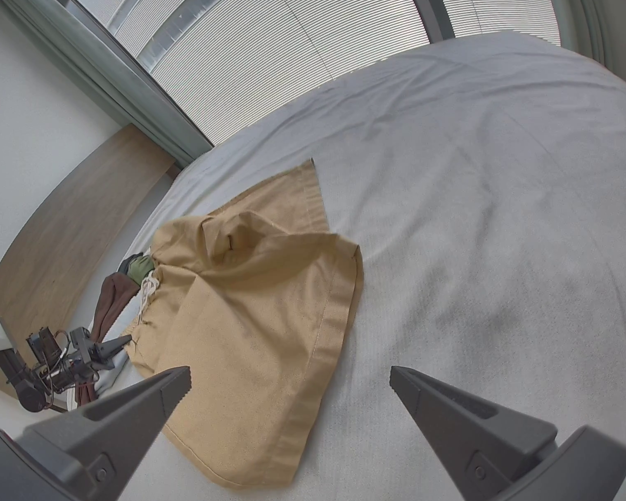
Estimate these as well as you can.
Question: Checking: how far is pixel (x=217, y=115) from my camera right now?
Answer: 40.9 inches.

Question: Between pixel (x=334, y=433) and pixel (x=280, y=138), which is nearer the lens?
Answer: Pixel (x=334, y=433).

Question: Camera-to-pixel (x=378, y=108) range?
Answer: 15.3 inches.

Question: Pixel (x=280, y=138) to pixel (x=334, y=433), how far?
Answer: 24.3 inches.

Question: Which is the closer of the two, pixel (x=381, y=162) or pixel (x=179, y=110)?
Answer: Pixel (x=381, y=162).

